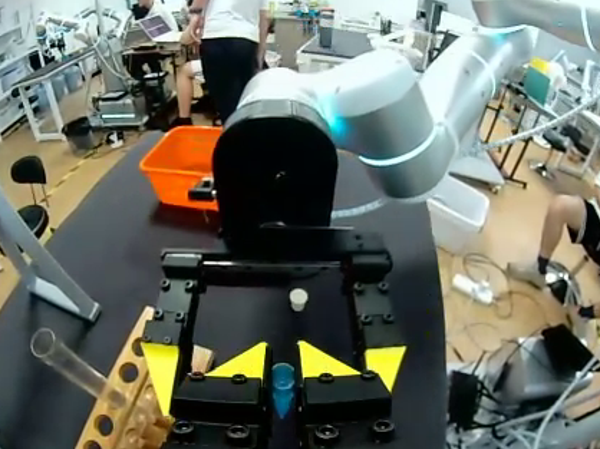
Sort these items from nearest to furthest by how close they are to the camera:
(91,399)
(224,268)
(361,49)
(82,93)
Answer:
(224,268), (91,399), (361,49), (82,93)

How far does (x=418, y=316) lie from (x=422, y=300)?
2.9cm

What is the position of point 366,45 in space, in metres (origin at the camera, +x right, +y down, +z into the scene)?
(0.474, -1.230, 1.802)

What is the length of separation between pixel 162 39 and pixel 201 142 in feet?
6.695

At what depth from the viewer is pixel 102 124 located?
7.289ft

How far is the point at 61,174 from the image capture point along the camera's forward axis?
186.8cm

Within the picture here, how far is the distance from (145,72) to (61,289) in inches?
127.46

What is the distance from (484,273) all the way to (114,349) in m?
1.683

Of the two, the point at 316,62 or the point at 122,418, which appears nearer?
the point at 122,418

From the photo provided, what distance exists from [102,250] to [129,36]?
9.847 feet

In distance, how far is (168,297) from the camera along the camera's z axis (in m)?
0.150

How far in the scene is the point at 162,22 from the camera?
2.042 meters

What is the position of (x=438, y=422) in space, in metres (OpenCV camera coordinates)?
(0.171, 0.235, 0.283)

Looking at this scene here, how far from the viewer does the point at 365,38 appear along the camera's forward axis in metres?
2.062

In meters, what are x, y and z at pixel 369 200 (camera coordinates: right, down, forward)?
(0.131, -0.046, 0.564)

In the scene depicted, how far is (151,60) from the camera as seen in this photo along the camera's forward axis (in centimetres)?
266.2

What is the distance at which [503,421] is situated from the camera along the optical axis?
0.738 meters

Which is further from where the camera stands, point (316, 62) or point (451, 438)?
point (316, 62)

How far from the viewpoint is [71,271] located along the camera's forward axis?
394mm

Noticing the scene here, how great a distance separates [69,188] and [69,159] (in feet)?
1.604

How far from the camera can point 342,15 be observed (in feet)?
13.135

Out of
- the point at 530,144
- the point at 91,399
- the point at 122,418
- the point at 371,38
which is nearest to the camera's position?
the point at 122,418
